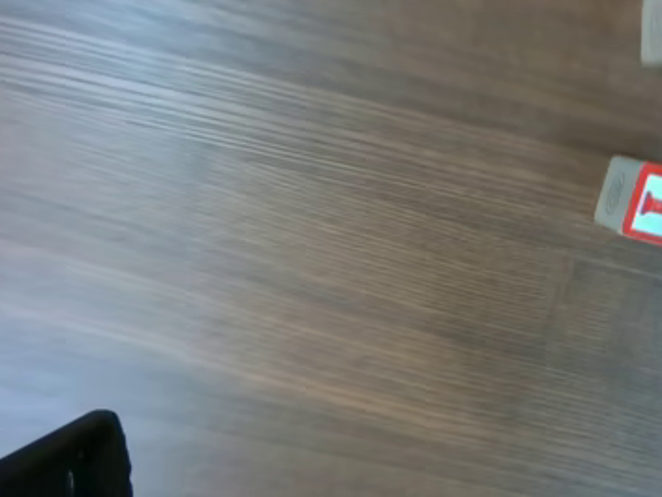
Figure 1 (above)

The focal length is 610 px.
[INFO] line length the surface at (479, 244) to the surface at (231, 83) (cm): 12
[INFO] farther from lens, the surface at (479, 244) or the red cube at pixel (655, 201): surface at (479, 244)
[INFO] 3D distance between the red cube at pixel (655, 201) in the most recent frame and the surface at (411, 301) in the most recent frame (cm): 11
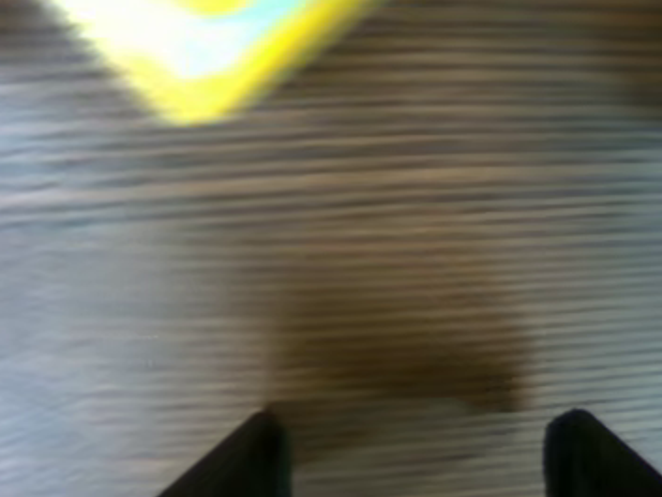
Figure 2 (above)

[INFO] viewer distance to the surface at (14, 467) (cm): 10
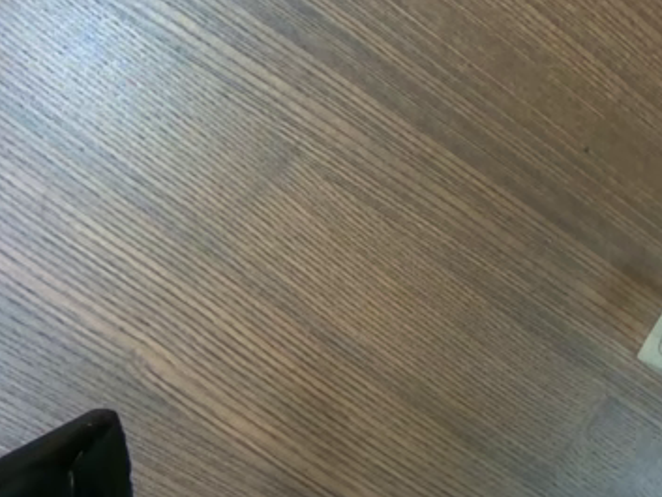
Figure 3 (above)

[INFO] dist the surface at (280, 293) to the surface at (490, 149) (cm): 10
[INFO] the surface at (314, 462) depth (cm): 24
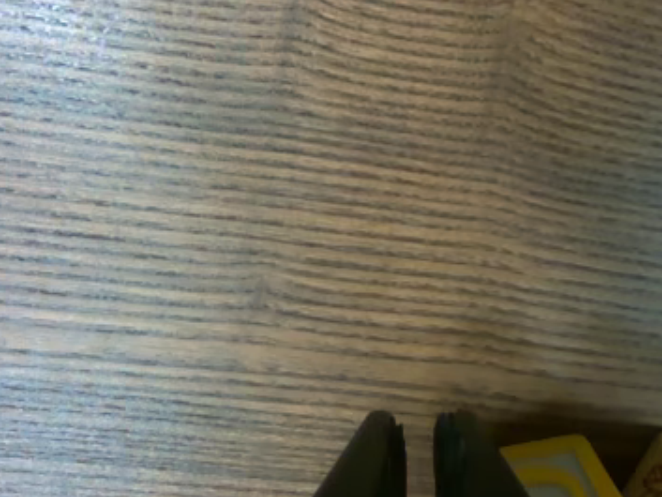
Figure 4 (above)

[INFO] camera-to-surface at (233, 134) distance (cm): 11
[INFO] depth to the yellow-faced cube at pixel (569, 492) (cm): 11
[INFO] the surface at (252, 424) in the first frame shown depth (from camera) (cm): 29
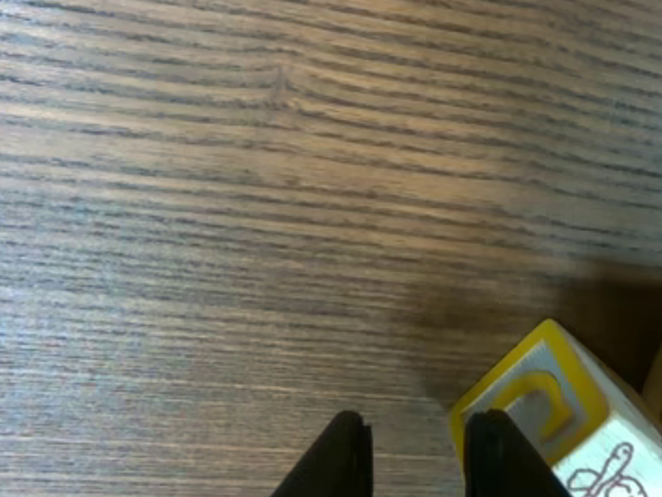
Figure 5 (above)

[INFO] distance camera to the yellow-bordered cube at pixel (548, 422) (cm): 10
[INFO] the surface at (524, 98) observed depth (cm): 10
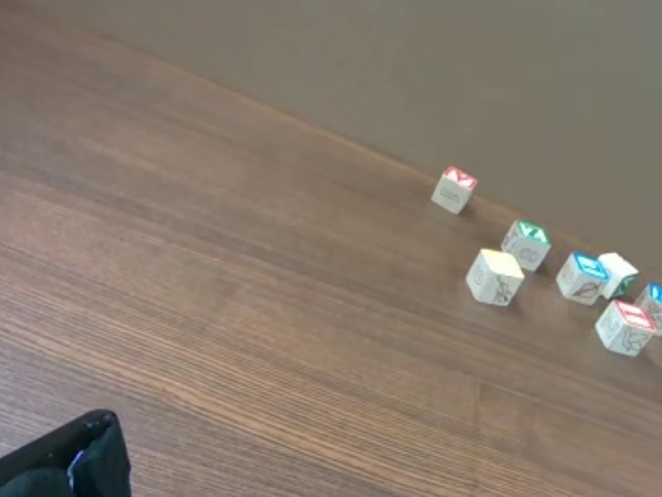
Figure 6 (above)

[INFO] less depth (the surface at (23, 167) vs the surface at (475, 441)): surface at (475, 441)
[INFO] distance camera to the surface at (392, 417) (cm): 34
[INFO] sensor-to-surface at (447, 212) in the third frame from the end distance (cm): 11
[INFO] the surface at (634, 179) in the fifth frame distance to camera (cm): 10
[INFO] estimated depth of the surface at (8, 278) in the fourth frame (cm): 12
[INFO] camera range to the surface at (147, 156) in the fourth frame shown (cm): 11
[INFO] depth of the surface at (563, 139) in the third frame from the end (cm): 10
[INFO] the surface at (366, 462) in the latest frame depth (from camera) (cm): 31
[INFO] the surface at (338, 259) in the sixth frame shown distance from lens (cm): 45
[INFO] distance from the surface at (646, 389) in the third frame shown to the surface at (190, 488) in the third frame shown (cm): 19
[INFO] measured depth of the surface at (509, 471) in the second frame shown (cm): 11
